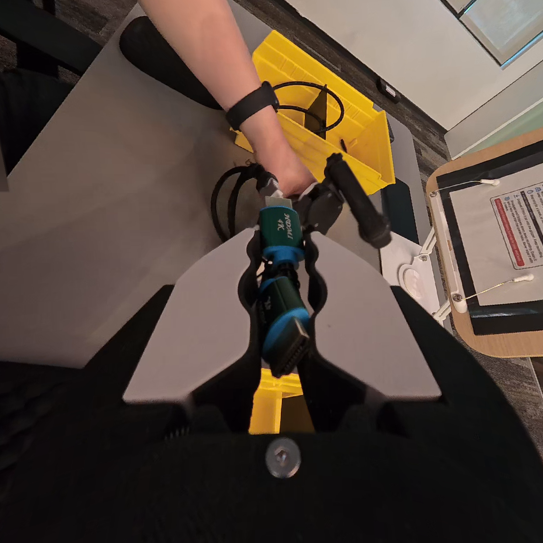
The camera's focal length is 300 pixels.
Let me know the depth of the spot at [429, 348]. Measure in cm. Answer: Depth: 7.4 cm.
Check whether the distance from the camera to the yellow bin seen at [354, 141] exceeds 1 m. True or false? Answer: False.
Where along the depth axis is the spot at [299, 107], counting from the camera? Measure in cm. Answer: 60.6 cm, roughly.
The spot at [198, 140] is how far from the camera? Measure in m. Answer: Maybe 0.458 m.
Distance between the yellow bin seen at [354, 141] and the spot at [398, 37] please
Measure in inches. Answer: Straight line: 107.3 in.
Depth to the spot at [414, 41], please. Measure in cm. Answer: Depth: 246.5 cm.
